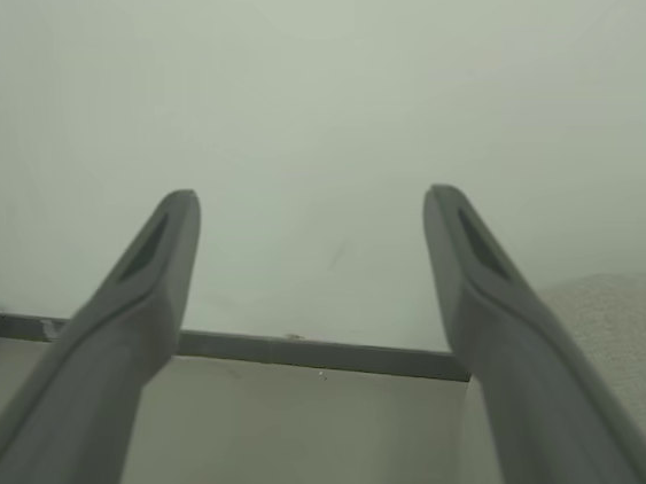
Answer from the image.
point (x=226, y=374) observed depth: 857 mm
straight-line distance point (x=334, y=443) to point (x=46, y=202): 525 mm
point (x=303, y=65) ↔ point (x=226, y=374) distance: 473 mm
Distance (point (x=70, y=436), point (x=531, y=342)): 61 mm
